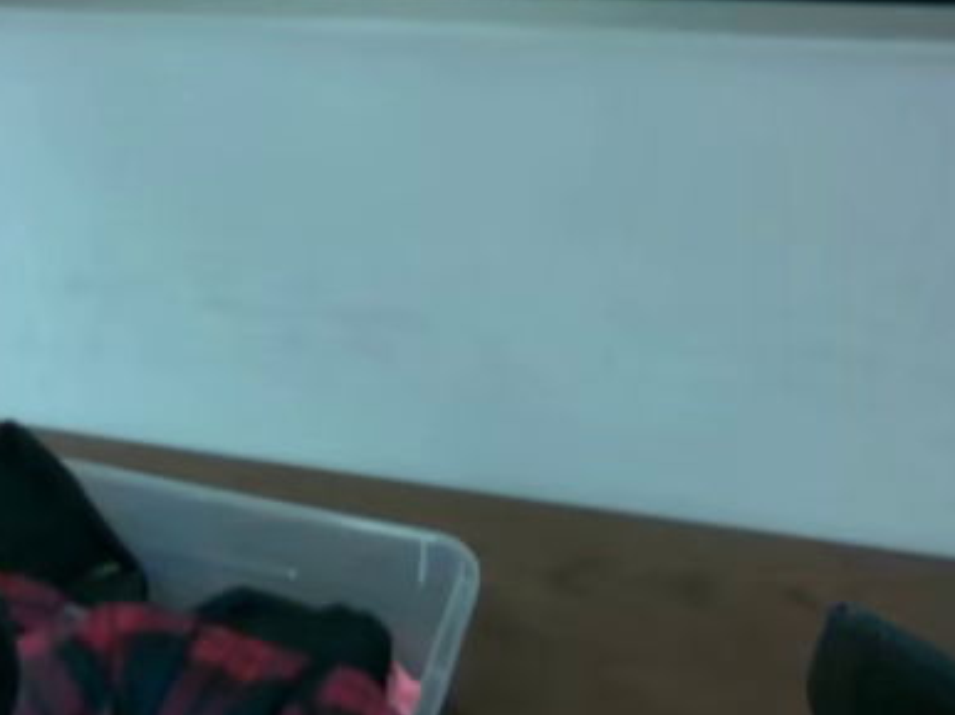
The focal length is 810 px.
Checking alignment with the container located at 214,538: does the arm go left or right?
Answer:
left
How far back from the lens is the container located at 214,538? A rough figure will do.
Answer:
approximately 0.43 m
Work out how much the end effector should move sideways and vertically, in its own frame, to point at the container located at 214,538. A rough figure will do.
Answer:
left by 0.11 m; down by 0.19 m
